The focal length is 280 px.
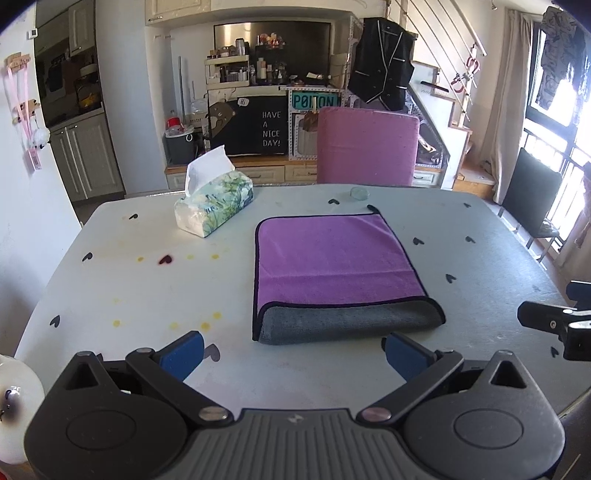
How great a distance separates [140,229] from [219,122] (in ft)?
5.402

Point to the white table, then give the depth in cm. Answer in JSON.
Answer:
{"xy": [148, 288], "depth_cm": 44.0}

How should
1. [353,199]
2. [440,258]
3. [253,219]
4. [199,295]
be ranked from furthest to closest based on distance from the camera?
1. [353,199]
2. [253,219]
3. [440,258]
4. [199,295]

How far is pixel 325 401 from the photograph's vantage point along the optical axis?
31.6 cm

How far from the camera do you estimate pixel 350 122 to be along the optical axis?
1614 millimetres

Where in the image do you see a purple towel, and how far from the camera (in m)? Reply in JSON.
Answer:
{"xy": [332, 255], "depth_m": 0.505}

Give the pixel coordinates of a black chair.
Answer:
(532, 199)

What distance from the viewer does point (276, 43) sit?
144.4cm

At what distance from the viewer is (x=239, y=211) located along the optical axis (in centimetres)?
61.5

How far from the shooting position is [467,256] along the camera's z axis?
52.3 centimetres

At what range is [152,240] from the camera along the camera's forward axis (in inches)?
21.06

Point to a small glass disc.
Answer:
(359, 192)

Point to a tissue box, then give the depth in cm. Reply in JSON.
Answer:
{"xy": [214, 205], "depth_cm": 52.4}

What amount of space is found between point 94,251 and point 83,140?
6.607 feet

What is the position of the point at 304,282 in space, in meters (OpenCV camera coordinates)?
(0.017, 0.023, 0.456)

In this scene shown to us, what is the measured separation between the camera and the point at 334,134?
1.652 m

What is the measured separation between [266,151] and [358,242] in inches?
69.07

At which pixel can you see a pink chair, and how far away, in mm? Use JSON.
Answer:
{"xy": [368, 148], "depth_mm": 1730}

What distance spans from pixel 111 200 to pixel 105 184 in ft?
0.567

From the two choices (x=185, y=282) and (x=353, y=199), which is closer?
(x=185, y=282)

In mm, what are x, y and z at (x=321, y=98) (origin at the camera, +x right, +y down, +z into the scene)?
(191, -1212, 1687)

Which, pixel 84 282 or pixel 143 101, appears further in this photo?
pixel 143 101

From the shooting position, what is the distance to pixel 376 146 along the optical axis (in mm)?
1728
